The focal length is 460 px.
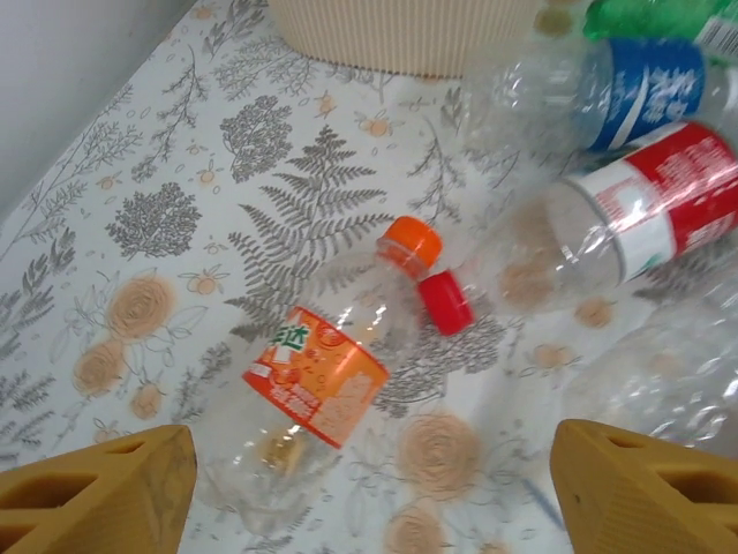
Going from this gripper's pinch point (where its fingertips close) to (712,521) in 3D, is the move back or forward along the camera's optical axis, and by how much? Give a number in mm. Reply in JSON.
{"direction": "back", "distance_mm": 37}

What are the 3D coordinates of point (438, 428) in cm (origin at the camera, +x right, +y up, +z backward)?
(3.9, -7.8, -23.5)

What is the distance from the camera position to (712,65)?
0.863 feet

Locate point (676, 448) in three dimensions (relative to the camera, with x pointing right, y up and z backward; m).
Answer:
(0.053, -0.029, -0.076)

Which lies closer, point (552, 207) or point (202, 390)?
point (552, 207)

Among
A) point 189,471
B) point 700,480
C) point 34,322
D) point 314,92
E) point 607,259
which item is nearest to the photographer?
point 700,480

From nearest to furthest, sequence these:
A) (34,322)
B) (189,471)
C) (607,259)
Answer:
(189,471), (607,259), (34,322)

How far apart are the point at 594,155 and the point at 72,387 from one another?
340 millimetres

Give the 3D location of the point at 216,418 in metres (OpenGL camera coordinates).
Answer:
(-0.081, -0.077, -0.247)

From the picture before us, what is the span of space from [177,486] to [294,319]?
0.123m

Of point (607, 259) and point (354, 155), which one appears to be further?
point (354, 155)

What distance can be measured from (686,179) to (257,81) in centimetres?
28.4

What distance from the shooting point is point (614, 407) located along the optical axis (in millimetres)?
185

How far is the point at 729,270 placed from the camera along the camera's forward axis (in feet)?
0.681

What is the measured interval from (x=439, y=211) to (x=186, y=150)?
184 millimetres

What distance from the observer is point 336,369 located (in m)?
0.193

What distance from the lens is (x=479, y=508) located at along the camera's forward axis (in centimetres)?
21.9

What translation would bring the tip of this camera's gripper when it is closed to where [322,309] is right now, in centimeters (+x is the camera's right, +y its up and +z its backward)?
(-2.1, 2.0, -11.4)

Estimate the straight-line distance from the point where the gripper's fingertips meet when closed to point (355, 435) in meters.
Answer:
0.151

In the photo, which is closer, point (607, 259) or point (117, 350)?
point (607, 259)

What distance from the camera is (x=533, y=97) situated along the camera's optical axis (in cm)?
25.7

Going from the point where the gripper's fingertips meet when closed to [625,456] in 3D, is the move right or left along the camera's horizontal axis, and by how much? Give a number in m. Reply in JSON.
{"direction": "right", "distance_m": 0.041}

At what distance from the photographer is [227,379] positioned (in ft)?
0.835

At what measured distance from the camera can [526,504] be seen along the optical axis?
218 millimetres

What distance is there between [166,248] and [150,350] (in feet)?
0.218

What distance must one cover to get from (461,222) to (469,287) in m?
0.064

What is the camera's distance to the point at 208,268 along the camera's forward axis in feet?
0.926
